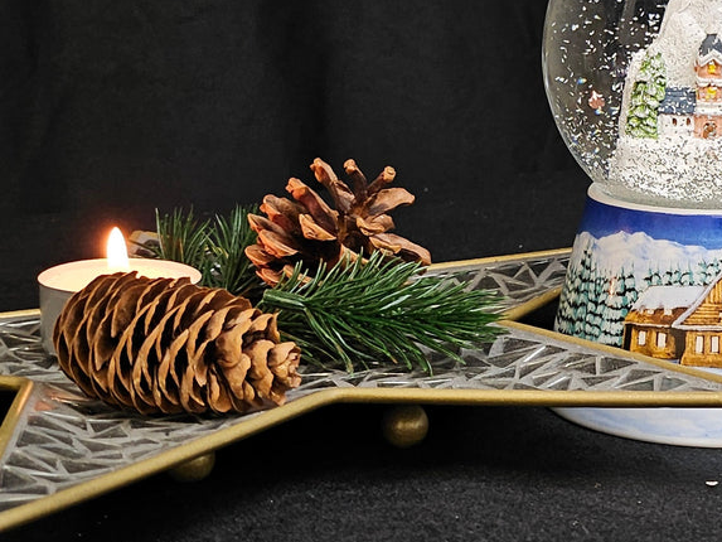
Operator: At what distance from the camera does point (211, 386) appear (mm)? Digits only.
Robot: 480
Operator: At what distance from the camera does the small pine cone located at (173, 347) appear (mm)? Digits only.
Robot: 480
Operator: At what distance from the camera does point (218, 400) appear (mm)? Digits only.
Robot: 481
